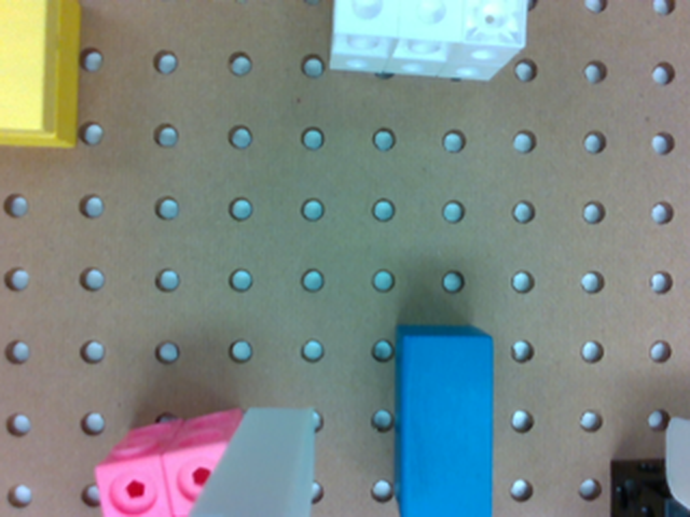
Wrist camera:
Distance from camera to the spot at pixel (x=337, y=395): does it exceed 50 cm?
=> no
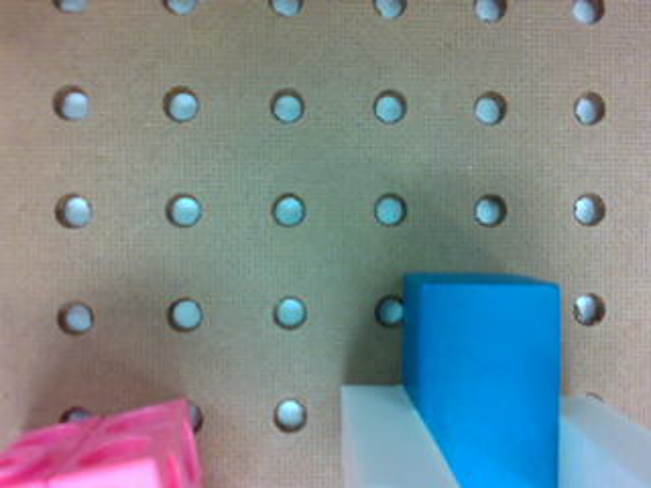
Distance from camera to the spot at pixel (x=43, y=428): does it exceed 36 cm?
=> no
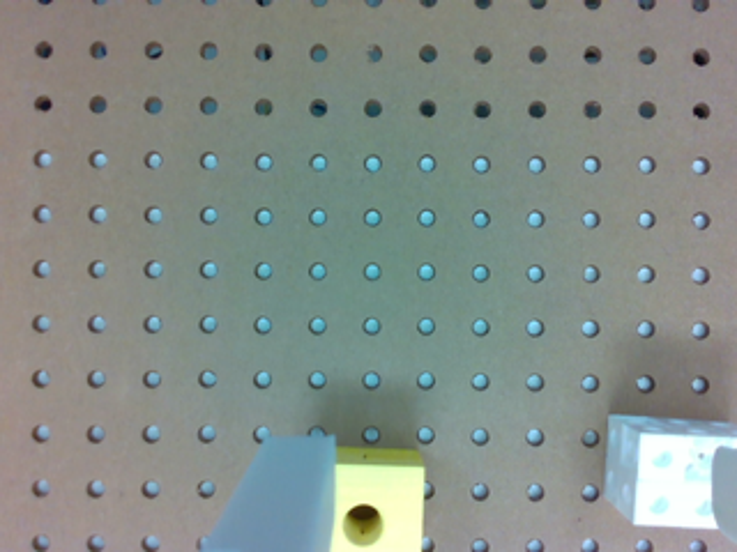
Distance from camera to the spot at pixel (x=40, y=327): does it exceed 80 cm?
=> no
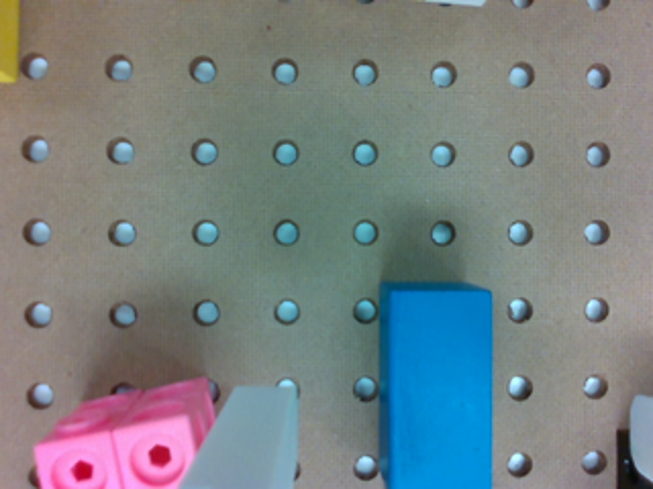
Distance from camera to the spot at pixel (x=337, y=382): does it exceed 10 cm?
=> yes
